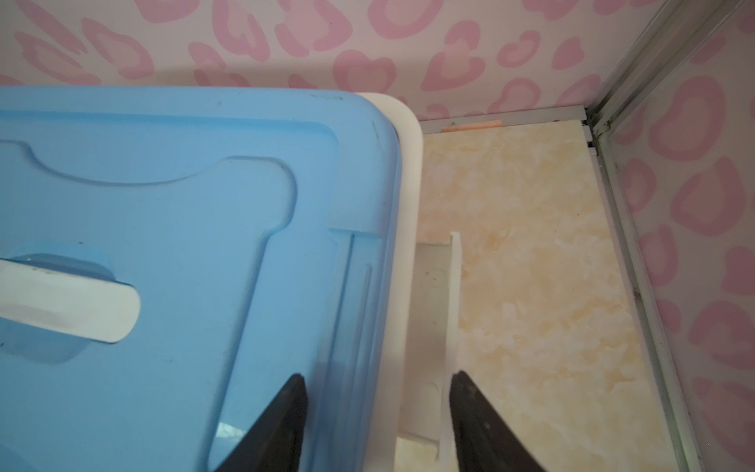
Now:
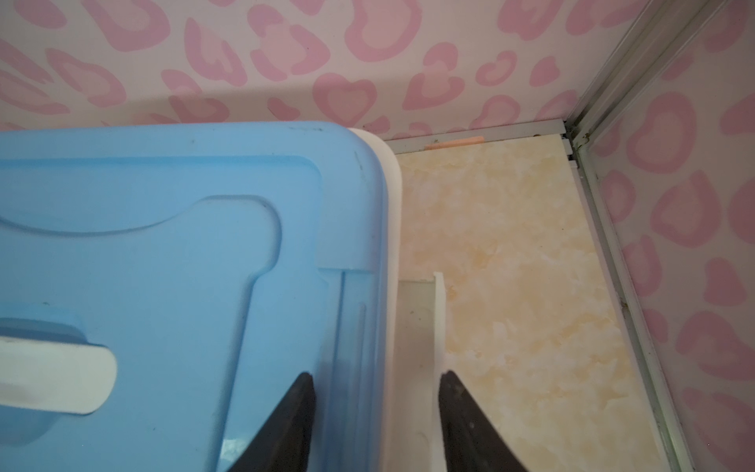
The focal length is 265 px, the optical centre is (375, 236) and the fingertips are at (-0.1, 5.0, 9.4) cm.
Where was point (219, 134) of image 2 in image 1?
[241, 98]
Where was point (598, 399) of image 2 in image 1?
[605, 381]
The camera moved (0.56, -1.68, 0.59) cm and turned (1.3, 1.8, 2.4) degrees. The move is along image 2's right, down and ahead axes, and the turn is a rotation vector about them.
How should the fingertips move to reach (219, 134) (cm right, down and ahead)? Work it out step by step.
Match in image 1: (241, 98)
Lens distortion: small, but non-square pixels can throw off triangulation
Depth ≈ 13.5 cm
Right of the camera ≈ -8.0 cm
Down from the camera ≈ -4.9 cm
From the fingertips = (right, down, depth) - fingertips = (-8.0, -4.9, 13.5) - (-0.1, 5.0, 9.4) = (-7.9, -9.9, 4.1) cm
Between the fingers? no
